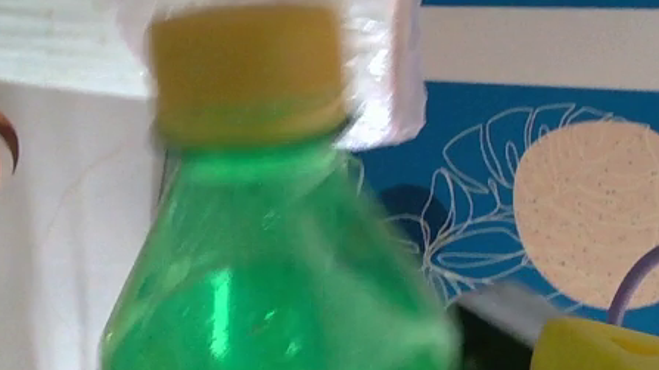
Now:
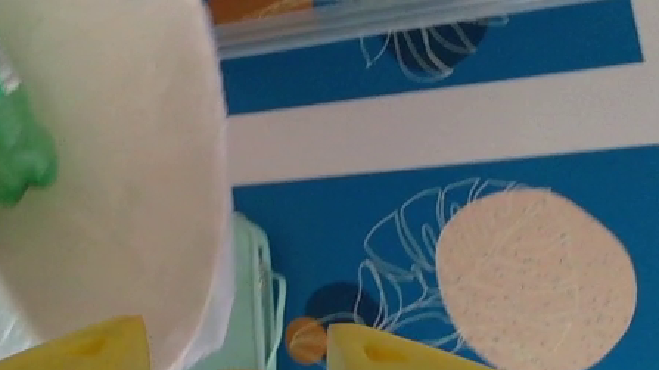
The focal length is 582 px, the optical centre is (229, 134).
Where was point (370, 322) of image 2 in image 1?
[436, 227]
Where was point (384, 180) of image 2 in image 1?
[474, 91]
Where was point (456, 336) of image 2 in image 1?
[522, 254]
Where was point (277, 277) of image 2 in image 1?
[357, 164]
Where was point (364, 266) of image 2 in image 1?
[439, 173]
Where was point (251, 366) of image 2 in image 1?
hidden
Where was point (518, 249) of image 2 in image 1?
[602, 180]
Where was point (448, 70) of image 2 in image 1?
out of view
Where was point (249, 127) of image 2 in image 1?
hidden
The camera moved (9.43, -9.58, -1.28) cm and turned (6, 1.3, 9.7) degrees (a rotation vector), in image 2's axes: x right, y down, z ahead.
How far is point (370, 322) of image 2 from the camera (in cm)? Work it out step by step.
Same point in image 1: (436, 227)
Lens distortion: small
Corrected for the turn = (436, 227) rotated by (-6, -1.3, -9.7) degrees = (443, 254)
Shift in x = 443 - 370 = 73 px
Pixels from centre = 443 - 229 = 214 px
Depth = (focal length * move right - pixels from centre * move ahead) / shift = (582 * 9.43 - 214 * (-1.28)) / 73 = (5488.26 - (-273.92)) / 73 = 5762.18 / 73 = 78.9 cm
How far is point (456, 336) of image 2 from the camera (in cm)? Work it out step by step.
Same point in image 1: (522, 254)
Lens distortion: small
Corrected for the turn = (522, 254) rotated by (-6, -1.3, -9.7) degrees = (533, 266)
Shift in x = 533 - 456 = 77 px
Pixels from centre = 533 - 229 = 304 px
Depth = (focal length * move right - pixels from centre * move ahead) / shift = (582 * 9.43 - 304 * (-1.28)) / 77 = (5488.26 - (-389.12)) / 77 = 5877.38 / 77 = 76.3 cm
